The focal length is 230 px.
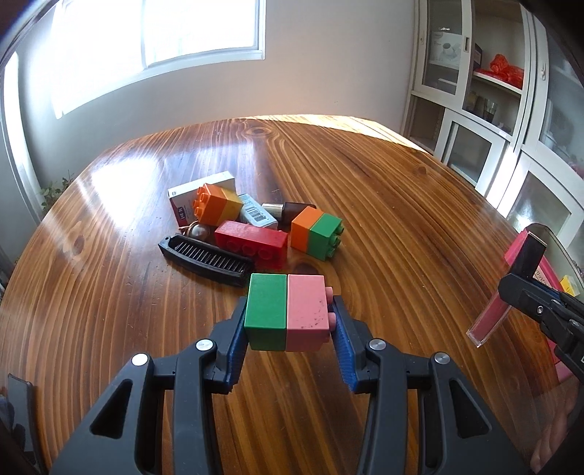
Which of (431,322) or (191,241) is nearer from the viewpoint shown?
(431,322)

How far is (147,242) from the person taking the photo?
0.226 m

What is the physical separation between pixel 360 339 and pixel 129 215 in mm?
324

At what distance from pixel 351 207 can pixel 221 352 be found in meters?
0.247

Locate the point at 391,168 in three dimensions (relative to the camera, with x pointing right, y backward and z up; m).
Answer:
(0.199, -0.383, 0.145)

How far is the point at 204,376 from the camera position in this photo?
0.065 metres

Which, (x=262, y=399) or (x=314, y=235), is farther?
(x=314, y=235)

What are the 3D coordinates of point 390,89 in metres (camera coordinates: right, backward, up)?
(0.658, -1.083, 0.997)

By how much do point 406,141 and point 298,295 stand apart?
25.60 inches

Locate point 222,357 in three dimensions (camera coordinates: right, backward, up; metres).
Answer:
(-0.024, -0.073, -0.042)

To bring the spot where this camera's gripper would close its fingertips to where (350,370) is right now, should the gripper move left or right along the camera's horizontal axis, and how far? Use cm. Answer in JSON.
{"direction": "right", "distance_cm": 2.3}

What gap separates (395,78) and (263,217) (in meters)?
1.496

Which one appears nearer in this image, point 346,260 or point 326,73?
point 346,260

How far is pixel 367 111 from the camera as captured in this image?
118.3cm

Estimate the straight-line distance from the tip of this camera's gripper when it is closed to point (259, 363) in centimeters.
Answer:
5.5

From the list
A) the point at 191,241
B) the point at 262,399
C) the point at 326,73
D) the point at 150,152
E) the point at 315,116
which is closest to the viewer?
the point at 262,399

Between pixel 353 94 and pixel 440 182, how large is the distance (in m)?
1.070

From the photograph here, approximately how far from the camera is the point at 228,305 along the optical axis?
0.580 feet

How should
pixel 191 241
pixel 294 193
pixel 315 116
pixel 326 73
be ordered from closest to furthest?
pixel 191 241
pixel 294 193
pixel 315 116
pixel 326 73

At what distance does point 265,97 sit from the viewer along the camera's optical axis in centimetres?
102.7

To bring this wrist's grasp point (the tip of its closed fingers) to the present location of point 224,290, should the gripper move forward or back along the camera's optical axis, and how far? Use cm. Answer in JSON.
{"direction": "forward", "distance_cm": 5.6}

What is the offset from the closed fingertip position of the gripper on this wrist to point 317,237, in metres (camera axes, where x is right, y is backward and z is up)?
(0.026, -0.068, 0.041)

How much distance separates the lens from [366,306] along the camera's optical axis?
0.178 meters

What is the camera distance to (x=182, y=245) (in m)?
0.205

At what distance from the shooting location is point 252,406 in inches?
4.71

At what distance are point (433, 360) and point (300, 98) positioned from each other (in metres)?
1.326

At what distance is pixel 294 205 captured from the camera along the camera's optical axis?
0.799 ft
